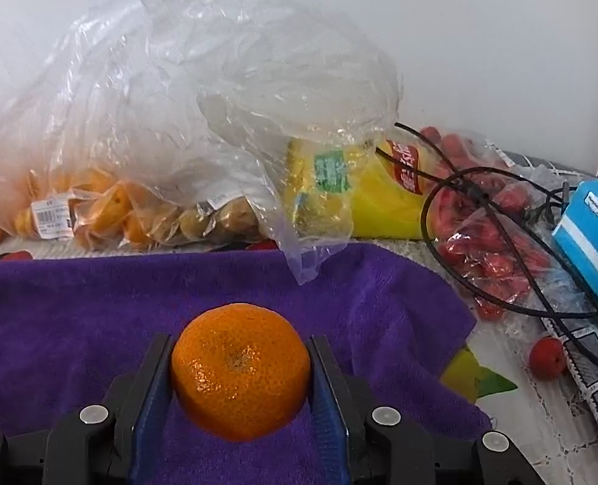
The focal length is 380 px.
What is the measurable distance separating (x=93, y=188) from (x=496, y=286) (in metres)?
0.309

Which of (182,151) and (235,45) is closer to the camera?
(235,45)

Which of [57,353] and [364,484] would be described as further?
[57,353]

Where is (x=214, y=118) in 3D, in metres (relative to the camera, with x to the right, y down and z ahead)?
(-0.046, -0.070, 0.200)

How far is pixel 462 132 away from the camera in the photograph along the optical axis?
13.30 inches

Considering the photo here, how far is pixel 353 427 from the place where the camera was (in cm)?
7.4

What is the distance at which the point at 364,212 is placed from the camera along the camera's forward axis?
10.70 inches

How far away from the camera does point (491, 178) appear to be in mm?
278

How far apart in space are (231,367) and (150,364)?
2.2 centimetres

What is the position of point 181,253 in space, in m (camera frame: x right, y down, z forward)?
(-0.076, 0.007, 0.235)

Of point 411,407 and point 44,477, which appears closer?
point 44,477

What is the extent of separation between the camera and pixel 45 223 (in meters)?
0.286

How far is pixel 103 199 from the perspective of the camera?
0.904ft

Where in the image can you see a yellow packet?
(356, 200)

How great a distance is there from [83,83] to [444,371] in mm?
271

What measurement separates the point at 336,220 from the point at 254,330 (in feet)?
0.519

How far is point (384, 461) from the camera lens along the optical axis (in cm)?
6.8

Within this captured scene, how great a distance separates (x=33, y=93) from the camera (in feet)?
0.581
